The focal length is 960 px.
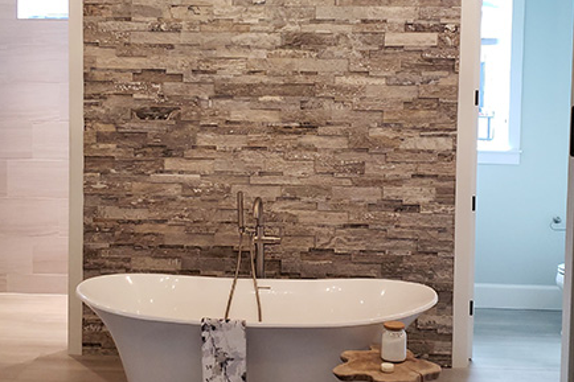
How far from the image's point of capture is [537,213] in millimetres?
6524

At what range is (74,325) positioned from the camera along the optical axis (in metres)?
5.10

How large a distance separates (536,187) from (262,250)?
8.31 feet

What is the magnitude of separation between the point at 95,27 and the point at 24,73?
1.72 m

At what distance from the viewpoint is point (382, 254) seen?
5.05 m

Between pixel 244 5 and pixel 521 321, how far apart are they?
274cm

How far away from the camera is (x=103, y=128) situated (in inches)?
198

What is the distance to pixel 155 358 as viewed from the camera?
3.92 m

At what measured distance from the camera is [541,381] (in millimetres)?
4832

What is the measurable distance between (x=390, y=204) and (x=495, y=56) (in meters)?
1.98

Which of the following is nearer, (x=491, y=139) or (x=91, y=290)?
(x=91, y=290)

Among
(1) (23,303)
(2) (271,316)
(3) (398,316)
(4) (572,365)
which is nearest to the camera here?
(4) (572,365)

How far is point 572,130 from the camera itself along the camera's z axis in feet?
7.43

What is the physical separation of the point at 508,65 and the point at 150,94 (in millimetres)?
2644

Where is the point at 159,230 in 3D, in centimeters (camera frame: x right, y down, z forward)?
(-68, 21, 508)

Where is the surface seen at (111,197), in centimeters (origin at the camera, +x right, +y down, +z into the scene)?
(-93, 3, 507)

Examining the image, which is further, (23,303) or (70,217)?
(23,303)

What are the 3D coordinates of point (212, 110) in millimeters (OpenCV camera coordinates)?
(-390, -421, 5006)

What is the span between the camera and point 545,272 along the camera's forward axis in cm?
656

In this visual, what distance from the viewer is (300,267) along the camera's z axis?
5.06m

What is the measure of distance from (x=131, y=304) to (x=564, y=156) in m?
3.34

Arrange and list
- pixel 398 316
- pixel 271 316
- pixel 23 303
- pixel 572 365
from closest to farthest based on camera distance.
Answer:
1. pixel 572 365
2. pixel 398 316
3. pixel 271 316
4. pixel 23 303

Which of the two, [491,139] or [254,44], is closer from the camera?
[254,44]
